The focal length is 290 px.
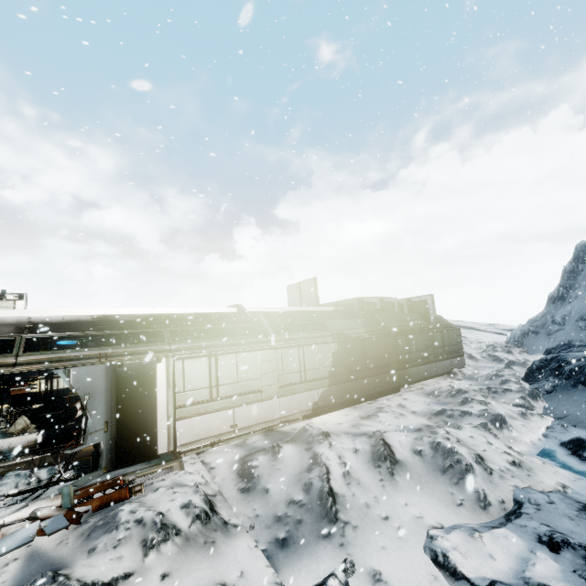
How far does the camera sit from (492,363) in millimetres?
21703

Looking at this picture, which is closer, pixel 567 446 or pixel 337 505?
pixel 337 505

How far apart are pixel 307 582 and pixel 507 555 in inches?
142

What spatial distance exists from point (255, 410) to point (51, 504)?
5495mm

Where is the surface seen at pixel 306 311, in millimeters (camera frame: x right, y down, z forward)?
(709, 1003, 15656)

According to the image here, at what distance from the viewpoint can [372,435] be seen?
28.6 feet

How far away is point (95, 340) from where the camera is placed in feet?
45.6

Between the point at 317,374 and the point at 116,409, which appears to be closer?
the point at 116,409

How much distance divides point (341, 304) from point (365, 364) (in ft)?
17.5

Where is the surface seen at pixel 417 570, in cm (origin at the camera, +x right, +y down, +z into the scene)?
(214, 480, 506)

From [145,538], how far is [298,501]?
302 centimetres

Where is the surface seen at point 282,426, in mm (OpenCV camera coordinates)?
(-382, 4828, 10617)

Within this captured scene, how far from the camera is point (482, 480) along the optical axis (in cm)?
715

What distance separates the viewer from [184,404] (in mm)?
8820

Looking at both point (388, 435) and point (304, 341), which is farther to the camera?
point (304, 341)

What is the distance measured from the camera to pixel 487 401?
12086mm

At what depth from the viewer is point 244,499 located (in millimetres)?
6836

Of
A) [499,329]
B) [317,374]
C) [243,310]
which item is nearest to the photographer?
[317,374]

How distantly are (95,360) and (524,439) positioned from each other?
13.7m

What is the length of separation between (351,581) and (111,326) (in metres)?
9.53

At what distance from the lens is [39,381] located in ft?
43.5

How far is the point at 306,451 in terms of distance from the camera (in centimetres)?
800

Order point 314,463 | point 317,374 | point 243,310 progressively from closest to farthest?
1. point 314,463
2. point 317,374
3. point 243,310
